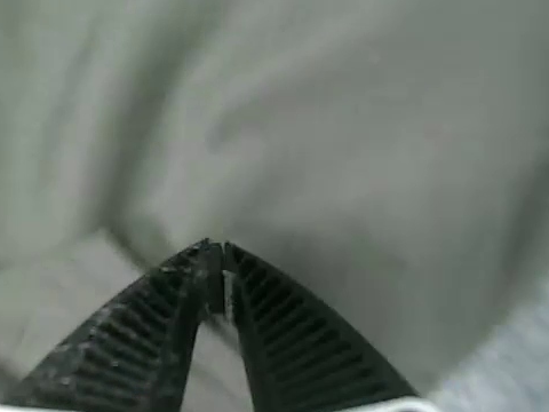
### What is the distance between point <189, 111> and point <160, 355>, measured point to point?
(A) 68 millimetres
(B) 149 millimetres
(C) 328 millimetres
(A)

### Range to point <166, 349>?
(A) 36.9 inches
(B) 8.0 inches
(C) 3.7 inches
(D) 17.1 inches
(C)

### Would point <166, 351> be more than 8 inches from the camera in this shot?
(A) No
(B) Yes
(A)

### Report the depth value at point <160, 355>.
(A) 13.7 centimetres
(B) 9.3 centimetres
(B)

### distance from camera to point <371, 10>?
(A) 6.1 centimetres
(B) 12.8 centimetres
(B)

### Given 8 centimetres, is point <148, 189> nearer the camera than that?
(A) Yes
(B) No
(B)

